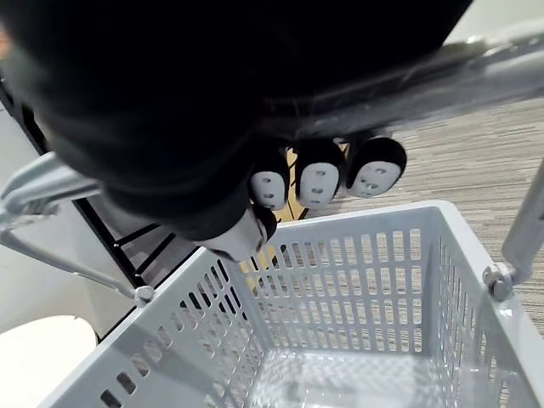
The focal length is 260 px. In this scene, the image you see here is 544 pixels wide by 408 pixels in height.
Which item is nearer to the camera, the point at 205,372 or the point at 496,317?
the point at 496,317

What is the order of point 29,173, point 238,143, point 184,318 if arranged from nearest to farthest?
point 238,143 < point 29,173 < point 184,318

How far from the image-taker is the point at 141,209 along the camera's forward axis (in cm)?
6.7

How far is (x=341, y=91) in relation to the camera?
62mm

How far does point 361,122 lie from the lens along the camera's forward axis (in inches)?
2.62

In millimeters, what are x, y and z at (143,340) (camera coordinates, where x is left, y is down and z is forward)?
(101, 105, 213)

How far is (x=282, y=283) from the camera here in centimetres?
38.4

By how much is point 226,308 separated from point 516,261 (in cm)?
27.1

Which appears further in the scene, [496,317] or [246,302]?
[246,302]

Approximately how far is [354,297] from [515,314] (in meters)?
0.20

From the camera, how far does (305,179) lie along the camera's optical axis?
0.09 meters

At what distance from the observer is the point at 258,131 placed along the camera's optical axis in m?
0.07

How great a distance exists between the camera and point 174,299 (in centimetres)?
24.6

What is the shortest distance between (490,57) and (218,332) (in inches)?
12.15

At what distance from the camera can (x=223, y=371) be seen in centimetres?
29.0

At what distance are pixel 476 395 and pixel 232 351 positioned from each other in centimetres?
23.8

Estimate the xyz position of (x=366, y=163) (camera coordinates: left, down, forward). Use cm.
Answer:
(-3.3, -1.6, 8.4)

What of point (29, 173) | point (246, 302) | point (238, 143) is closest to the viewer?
point (238, 143)

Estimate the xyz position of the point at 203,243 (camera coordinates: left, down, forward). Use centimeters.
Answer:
(2.1, 1.0, 8.8)

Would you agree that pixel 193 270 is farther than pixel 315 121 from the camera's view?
Yes

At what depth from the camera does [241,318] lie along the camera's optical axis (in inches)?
13.26

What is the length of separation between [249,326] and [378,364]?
0.17m

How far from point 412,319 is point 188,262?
26.1 centimetres
